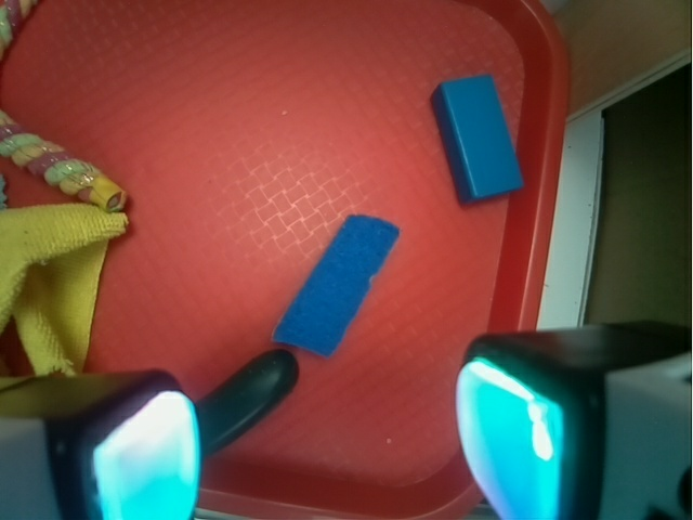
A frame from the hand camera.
Q1. Give the depth of point x=49, y=82 relative to the camera. I need it in centimeters.
A1. 17.0 centimeters.

Q2. What distance is point x=570, y=115 from the camera at (centimeters)?
A2. 17.5 centimeters.

Q3. what depth is point x=553, y=264 at
I need it in centimeters.
A3. 19.3 centimeters.

Q4. Between point x=570, y=115 and point x=446, y=125, how far is it (centimeters)?
A4. 6.6 centimeters.

Q5. does point x=446, y=125 exceed 42 centimeters in distance from the camera
Return a boolean.
A5. False

Q6. What is the depth value of point x=541, y=251 (centimeters)?
A6. 17.2 centimeters.

Q7. What's the depth of point x=590, y=161 in this frame (centimeters)?
A7. 19.6 centimeters.

Q8. Guess how far point x=310, y=441 is from the lens. I need it in centimeters.
A8. 17.7 centimeters.

